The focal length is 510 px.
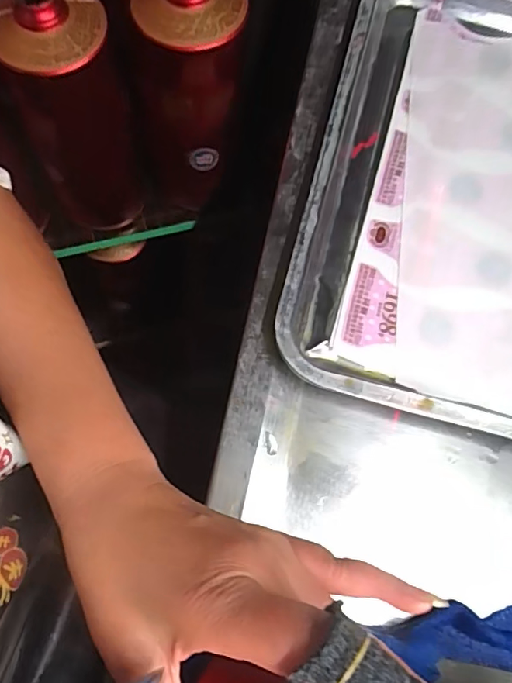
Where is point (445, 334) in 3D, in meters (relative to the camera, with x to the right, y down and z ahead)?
(0.126, 0.000, 0.349)

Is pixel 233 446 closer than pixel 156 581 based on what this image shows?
No

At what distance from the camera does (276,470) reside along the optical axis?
0.987 feet

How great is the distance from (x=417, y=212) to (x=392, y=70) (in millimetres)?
121

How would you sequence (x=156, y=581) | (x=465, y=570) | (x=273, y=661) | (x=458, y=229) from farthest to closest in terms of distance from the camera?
1. (x=458, y=229)
2. (x=465, y=570)
3. (x=156, y=581)
4. (x=273, y=661)

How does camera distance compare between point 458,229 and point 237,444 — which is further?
point 458,229

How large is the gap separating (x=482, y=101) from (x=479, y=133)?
1.16 inches

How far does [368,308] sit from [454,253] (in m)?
0.077

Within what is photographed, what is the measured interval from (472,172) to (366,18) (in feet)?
0.461

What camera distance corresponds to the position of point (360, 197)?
381mm

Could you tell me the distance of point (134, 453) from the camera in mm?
226

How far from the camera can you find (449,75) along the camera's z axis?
434 mm

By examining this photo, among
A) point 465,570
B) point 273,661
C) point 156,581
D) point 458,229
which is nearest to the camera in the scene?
point 273,661

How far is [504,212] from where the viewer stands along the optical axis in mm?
383

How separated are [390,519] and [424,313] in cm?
13.9

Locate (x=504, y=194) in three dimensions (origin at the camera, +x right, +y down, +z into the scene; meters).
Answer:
(0.176, -0.098, 0.390)

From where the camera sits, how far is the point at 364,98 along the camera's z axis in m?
0.404

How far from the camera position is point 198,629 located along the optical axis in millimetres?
158

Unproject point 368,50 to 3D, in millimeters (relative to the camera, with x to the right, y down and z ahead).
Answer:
(82, -208, 420)

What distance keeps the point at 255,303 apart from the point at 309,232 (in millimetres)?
58

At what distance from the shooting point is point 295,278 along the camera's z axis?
13.09 inches

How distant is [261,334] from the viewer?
330 mm

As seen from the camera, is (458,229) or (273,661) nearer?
(273,661)
